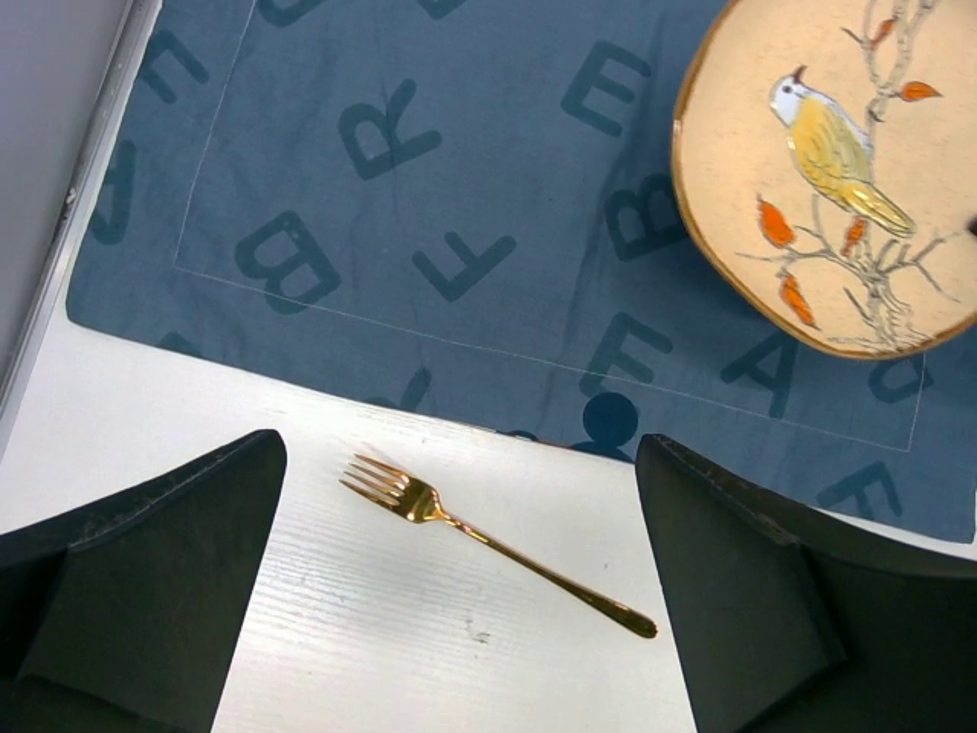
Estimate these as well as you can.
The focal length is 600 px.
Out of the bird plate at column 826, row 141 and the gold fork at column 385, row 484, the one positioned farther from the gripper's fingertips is the bird plate.
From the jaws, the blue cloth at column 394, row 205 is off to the left as seen in the photo.
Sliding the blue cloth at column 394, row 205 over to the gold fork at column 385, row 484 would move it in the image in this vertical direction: down.
